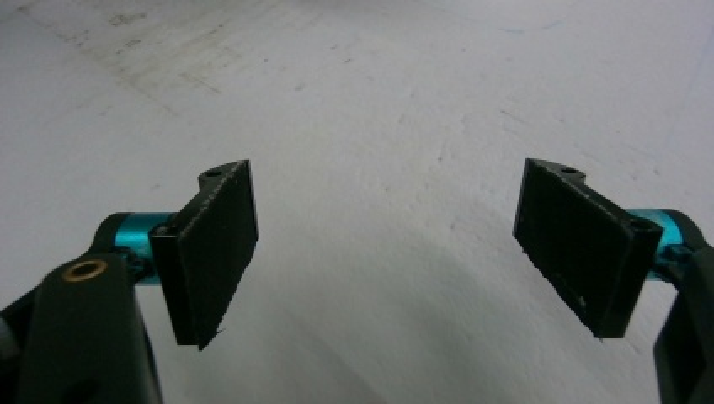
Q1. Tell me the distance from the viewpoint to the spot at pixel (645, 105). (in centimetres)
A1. 17.0 cm

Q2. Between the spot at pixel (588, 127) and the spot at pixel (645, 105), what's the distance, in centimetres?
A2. 3.5 cm

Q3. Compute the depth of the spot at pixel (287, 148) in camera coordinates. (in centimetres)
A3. 15.8 cm

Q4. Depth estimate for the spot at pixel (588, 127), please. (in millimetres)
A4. 162 mm

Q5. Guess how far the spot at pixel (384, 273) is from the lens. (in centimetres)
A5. 12.4 cm

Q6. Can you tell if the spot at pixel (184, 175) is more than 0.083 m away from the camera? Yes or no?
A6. Yes

